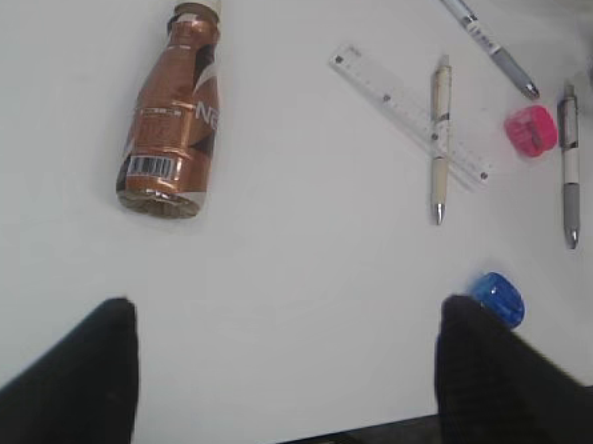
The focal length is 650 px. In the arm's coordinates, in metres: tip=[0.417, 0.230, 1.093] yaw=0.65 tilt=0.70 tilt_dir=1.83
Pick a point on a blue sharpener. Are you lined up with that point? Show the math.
Blue sharpener: pixel (499, 302)
Going straight down, the gripper lands at: (123, 352)
Gap right in the image ≈ 0.269 m
Gap up in the image ≈ 0.039 m
Image right, in the arm's axes = (cos(yaw), sin(yaw)) = (cos(0.65), sin(0.65)) = (0.796, 0.605)
Image up, in the arm's axes = (-sin(yaw), cos(yaw)) = (-0.605, 0.796)
Move = gap right · image right + gap up · image up = 0.269 · (0.796, 0.605) + 0.039 · (-0.605, 0.796) = (0.191, 0.194) m
Goal = tip + move = (0.417, 0.230) + (0.191, 0.194) = (0.608, 0.424) m
Length of the move = √(0.191² + 0.194²) = 0.272 m
Lined up (within 0.02 m)? 0.272 ≥ 0.02, so no
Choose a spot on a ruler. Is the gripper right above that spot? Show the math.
Ruler: pixel (404, 115)
Going straight down, the gripper lands at: (123, 352)
Gap right in the image ≈ 0.208 m
Gap up in the image ≈ 0.186 m
Image right, in the arm's axes = (cos(yaw), sin(yaw)) = (cos(0.65), sin(0.65)) = (0.796, 0.605)
Image up, in the arm's axes = (-sin(yaw), cos(yaw)) = (-0.605, 0.796)
Move = gap right · image right + gap up · image up = 0.208 · (0.796, 0.605) + 0.186 · (-0.605, 0.796) = (0.053, 0.274) m
Goal = tip + move = (0.417, 0.230) + (0.053, 0.274) = (0.470, 0.504) m
Length of the move = √(0.053² + 0.274²) = 0.279 m
Lined up (within 0.02 m)? 0.279 ≥ 0.02, so no
